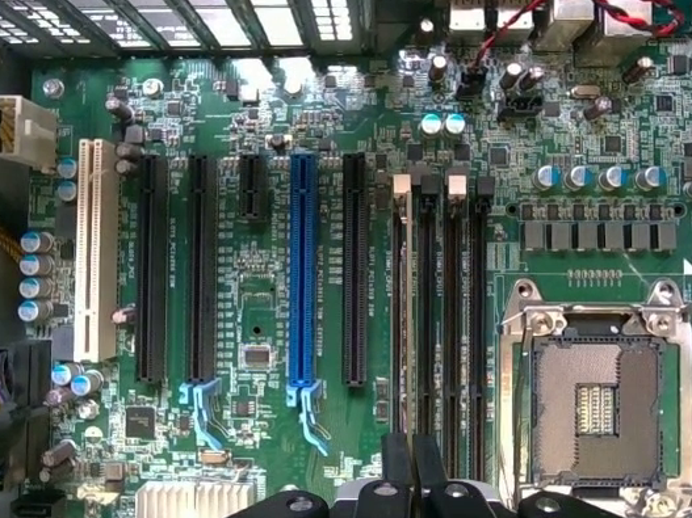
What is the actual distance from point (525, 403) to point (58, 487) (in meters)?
0.19

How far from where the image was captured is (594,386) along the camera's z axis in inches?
7.85

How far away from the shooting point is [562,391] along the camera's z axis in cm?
20.0

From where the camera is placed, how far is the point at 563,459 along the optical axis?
199 millimetres

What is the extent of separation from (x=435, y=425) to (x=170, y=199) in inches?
5.52

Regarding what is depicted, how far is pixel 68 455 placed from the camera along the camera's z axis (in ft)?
0.69

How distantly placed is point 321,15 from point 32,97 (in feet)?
0.42

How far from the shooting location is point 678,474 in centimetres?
19.7

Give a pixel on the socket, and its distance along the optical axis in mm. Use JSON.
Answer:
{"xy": [602, 408], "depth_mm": 199}

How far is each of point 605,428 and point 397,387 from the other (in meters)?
0.08

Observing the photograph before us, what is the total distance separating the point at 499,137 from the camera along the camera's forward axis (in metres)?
0.21

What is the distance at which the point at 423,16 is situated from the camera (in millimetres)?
203

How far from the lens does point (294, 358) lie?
202 millimetres

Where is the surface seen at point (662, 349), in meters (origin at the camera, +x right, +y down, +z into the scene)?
(0.125, 0.036, 0.197)

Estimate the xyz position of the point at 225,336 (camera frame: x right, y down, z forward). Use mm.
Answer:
(-49, 31, 211)
